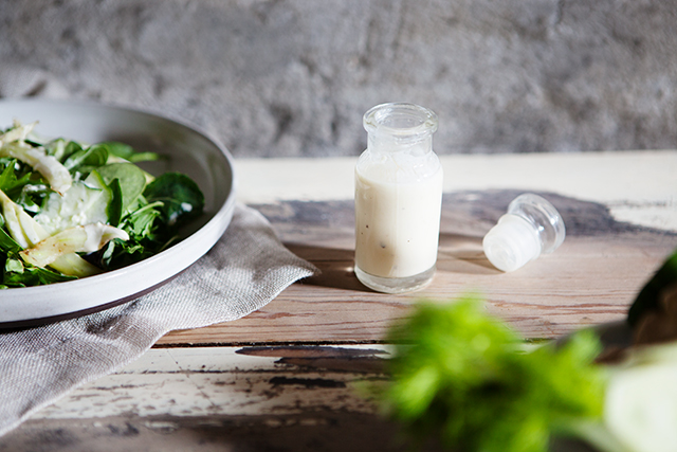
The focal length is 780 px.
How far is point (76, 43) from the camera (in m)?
0.61
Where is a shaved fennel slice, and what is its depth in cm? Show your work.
Position in the image: (72, 242)
Edge pixels: (21, 257), (124, 231)
Size in pixels = sqrt((124 - 21)^2 + (257 - 231)^2) = 106 px
True size: about 5.6 cm
Depth = focal length * true size / size in pixels = 780 * 5.6 / 106 = 41.2 cm
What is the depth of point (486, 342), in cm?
28.4
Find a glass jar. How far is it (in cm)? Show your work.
Position in the image: (397, 198)
Edge pixels: (395, 291), (401, 103)
Size in pixels = sqrt((401 - 395)^2 + (291 - 103)^2) = 188 px
True size: about 10.2 cm
Depth = focal length * true size / size in pixels = 780 * 10.2 / 188 = 42.3 cm
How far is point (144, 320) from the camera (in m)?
0.41
